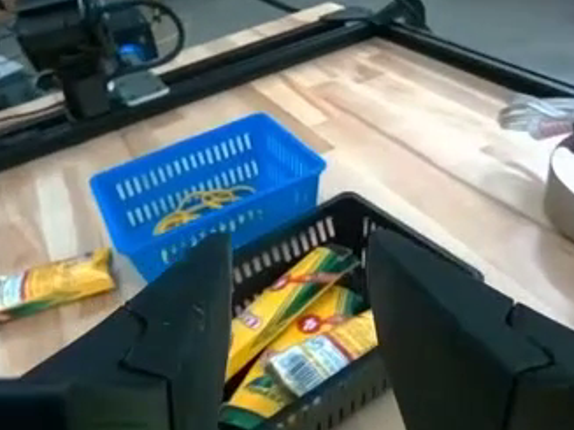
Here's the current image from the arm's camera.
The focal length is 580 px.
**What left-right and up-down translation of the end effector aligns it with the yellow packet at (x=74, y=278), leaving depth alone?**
left: 13.9 cm; down: 16.0 cm

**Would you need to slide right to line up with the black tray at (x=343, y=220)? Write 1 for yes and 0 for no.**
1

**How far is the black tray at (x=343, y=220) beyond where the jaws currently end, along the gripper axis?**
approximately 23.7 cm

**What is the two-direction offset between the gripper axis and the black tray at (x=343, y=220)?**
right: 4.5 cm; down: 10.5 cm

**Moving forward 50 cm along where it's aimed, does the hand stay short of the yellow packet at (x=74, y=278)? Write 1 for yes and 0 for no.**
0

